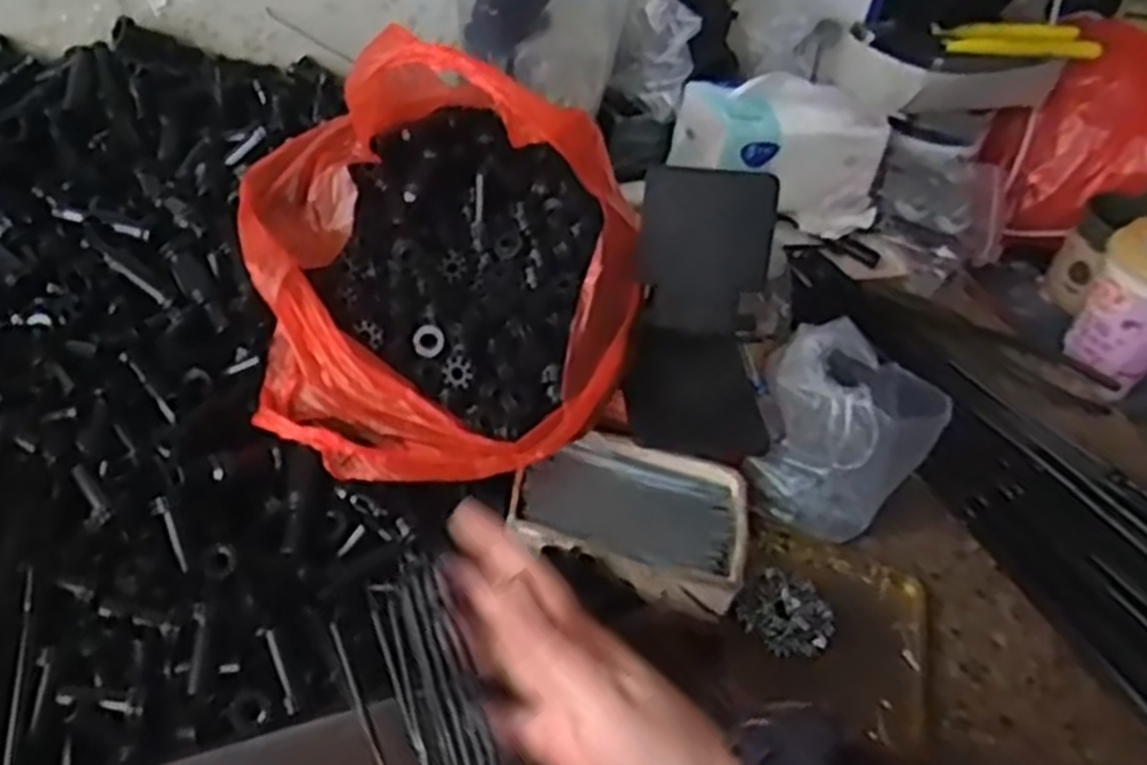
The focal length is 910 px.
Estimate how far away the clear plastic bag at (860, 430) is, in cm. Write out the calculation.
Edges: (885, 359), (764, 514)
Physical size ≈ 12.0 cm
Size in pixels = √((885 - 764)² + (514 - 359)²) = 197 px
Depth = focal length · physical size / size in pixels = 910 · 12.0 / 197 = 55.4 cm
